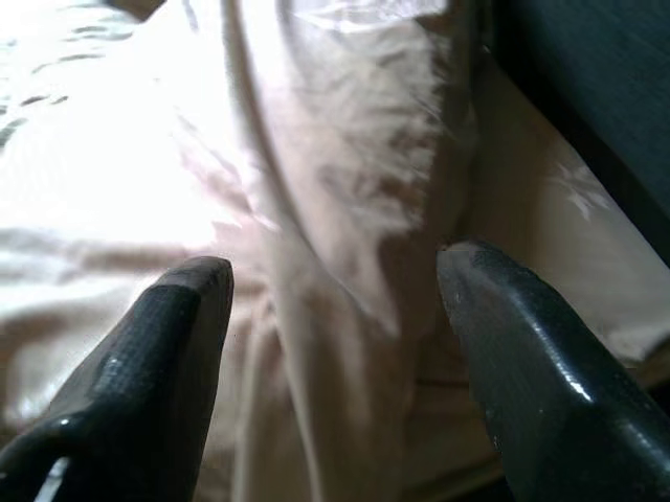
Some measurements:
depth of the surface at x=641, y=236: 0.384m
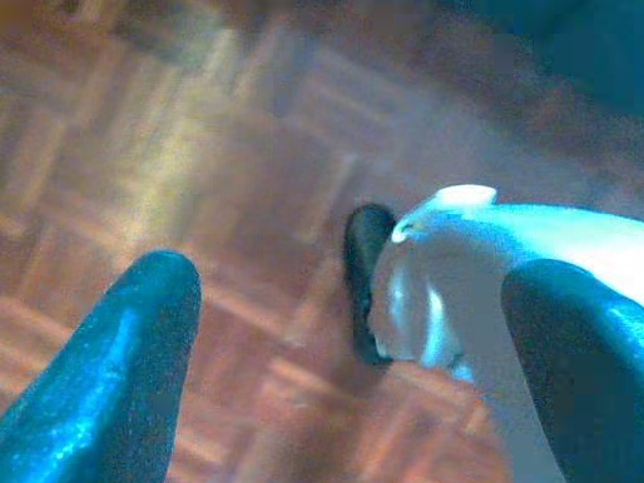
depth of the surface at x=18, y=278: 0.656m
